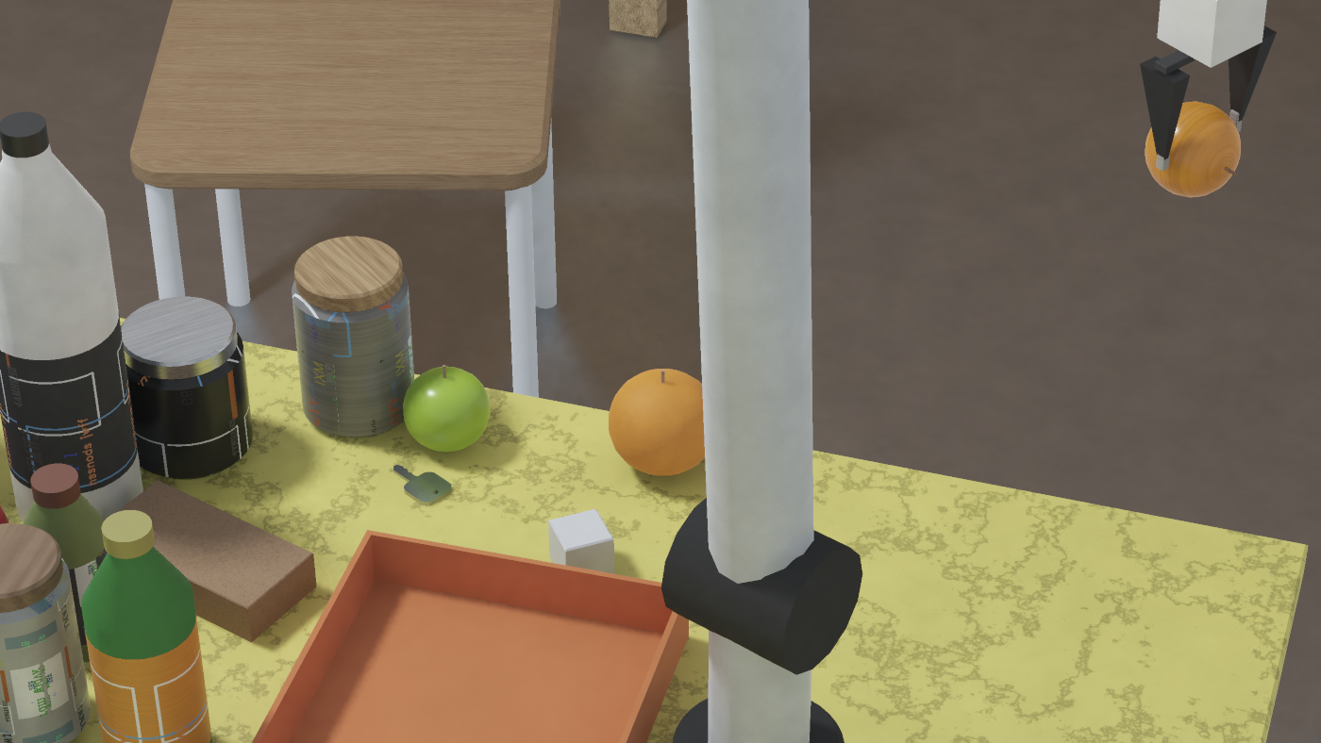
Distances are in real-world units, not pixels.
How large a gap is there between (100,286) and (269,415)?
0.795ft

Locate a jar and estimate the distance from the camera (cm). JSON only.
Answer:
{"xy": [187, 388], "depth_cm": 210.4}

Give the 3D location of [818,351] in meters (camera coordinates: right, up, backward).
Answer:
(0.191, 0.025, -3.697)

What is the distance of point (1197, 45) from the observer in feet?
6.669

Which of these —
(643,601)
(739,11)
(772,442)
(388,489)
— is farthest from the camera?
(388,489)

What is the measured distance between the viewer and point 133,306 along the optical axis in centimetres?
377.5

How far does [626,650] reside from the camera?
2011 millimetres

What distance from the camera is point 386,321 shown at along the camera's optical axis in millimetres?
2138

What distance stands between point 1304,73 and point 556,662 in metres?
2.470

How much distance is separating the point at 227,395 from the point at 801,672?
0.528 m

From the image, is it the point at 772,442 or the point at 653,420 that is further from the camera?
the point at 653,420

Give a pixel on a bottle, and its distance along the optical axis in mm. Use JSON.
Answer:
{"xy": [143, 641], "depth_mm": 1835}

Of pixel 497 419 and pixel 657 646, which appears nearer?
pixel 657 646

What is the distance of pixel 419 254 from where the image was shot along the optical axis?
3.863 m

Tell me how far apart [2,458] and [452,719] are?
1.418ft

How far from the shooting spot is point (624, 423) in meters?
2.124

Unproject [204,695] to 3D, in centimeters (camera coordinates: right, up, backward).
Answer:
(-28.4, -20.2, -190.4)

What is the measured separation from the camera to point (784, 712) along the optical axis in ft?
6.051

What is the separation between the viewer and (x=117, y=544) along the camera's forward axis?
71.37 inches
